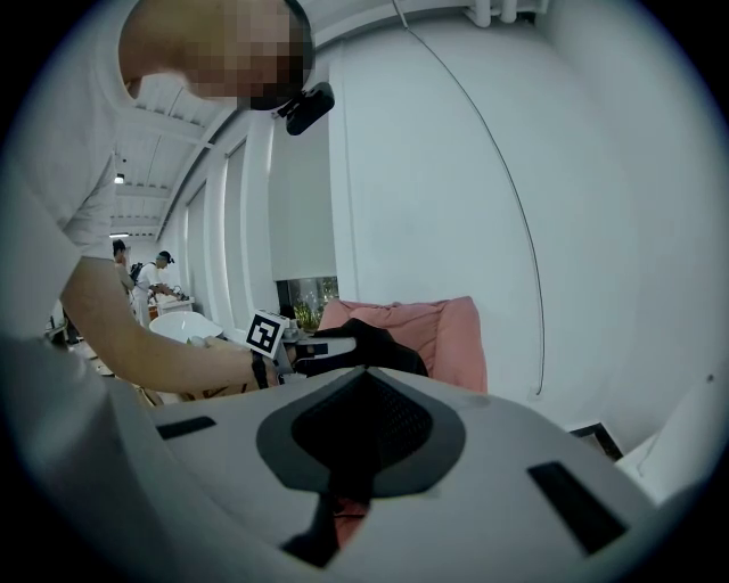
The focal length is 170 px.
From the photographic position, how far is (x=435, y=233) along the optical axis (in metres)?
0.634

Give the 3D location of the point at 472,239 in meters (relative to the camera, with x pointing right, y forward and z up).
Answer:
(0.393, 0.581, 0.177)

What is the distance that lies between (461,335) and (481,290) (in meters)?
0.202

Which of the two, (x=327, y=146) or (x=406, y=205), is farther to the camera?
(x=327, y=146)

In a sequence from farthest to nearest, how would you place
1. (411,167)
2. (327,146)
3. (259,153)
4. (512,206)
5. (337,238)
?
(259,153) → (327,146) → (337,238) → (411,167) → (512,206)

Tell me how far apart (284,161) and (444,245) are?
4.485 feet

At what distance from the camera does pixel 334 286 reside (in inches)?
49.57

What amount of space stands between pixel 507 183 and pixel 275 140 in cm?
175.3

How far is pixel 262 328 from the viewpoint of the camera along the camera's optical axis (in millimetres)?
258

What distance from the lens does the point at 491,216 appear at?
538mm

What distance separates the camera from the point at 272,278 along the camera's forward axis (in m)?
1.284

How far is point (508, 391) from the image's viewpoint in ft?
1.845

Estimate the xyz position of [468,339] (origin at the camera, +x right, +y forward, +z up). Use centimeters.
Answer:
(32.2, 49.3, -17.2)

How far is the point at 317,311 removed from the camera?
1.396 meters

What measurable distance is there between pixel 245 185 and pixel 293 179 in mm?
394

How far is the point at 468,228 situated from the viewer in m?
0.580

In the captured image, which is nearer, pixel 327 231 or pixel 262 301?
pixel 327 231
